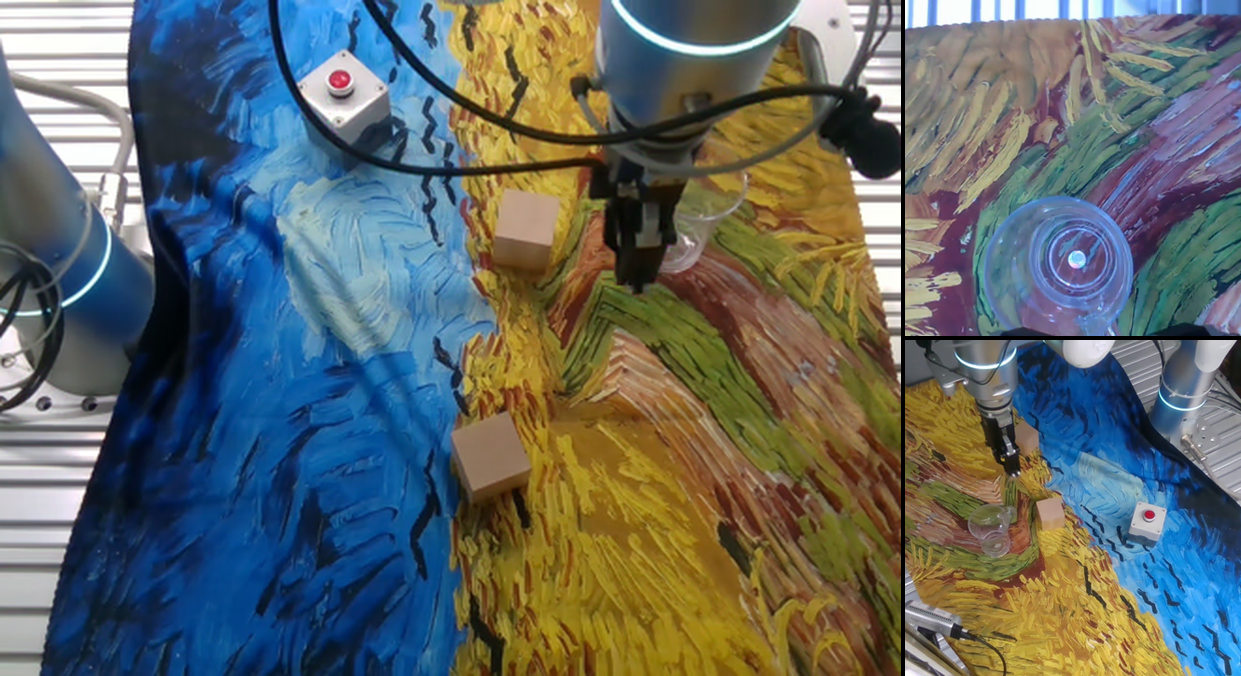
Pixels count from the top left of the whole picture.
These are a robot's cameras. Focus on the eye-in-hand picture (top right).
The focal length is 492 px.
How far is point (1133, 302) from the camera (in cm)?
41.5
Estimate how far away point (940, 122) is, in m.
0.432
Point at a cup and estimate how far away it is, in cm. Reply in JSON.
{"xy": [1059, 267], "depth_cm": 42.2}
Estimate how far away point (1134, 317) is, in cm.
41.4
